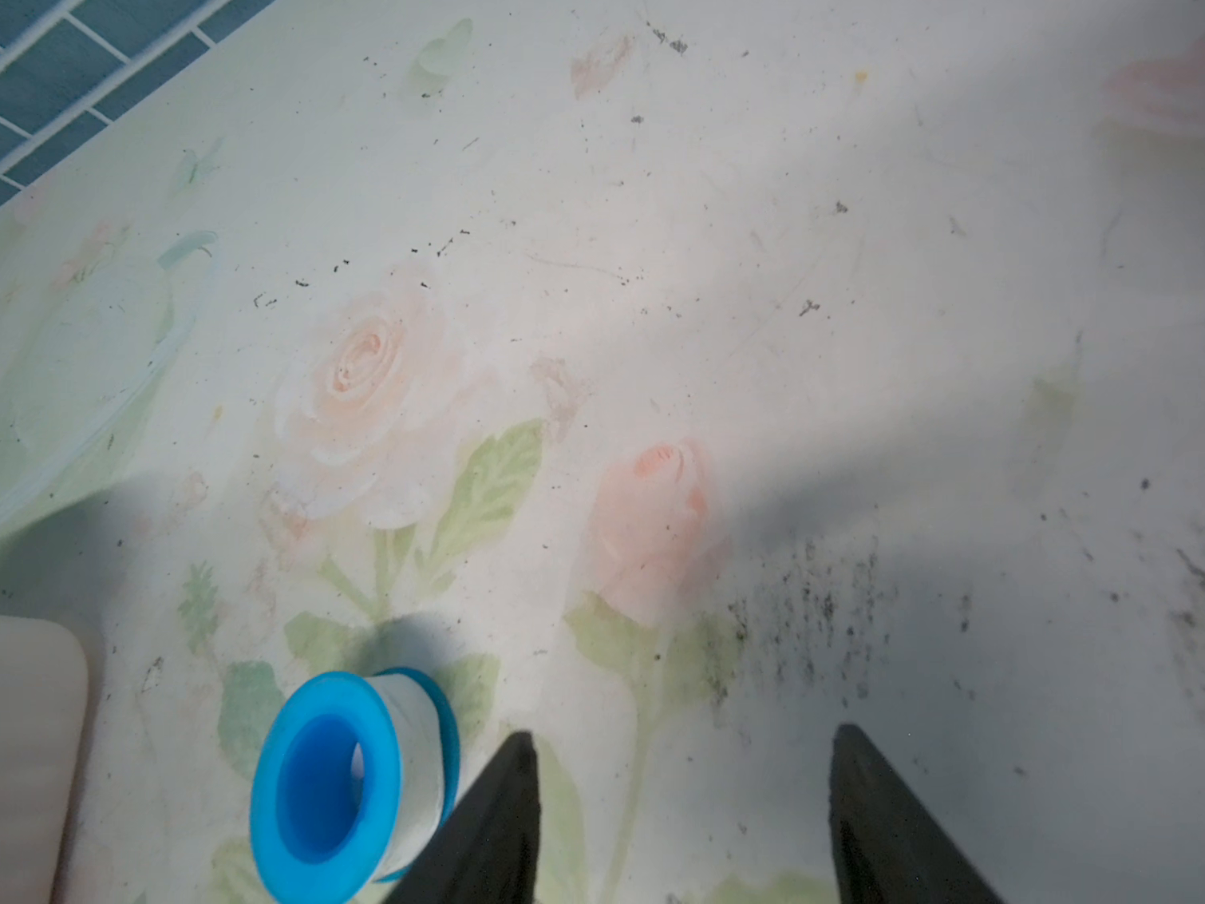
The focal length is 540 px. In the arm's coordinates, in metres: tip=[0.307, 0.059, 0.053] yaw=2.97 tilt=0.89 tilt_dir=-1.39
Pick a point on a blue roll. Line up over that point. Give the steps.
Blue roll: at (346, 783)
Spot straight below the gripper: (741, 722)
Gap right in the image ≈ -0.121 m
Gap up in the image ≈ -0.021 m
Image right, in the arm's axes = (cos(yaw), sin(yaw)) = (cos(2.97), sin(2.97)) = (-0.985, 0.171)
Image up, in the arm's axes = (-sin(yaw), cos(yaw)) = (-0.171, -0.985)
Move = gap right × image right + gap up × image up = -0.121 × (-0.985, 0.171) + (-0.021) × (-0.171, -0.985) = (0.123, 0.000) m
Goal = tip + move = (0.307, 0.059) + (0.123, 0.000) = (0.430, 0.059) m
Length of the move = √(0.123² + 0.000²) = 0.123 m
Lined up already (within 0.02 m)? 0.123 ≥ 0.02, so no
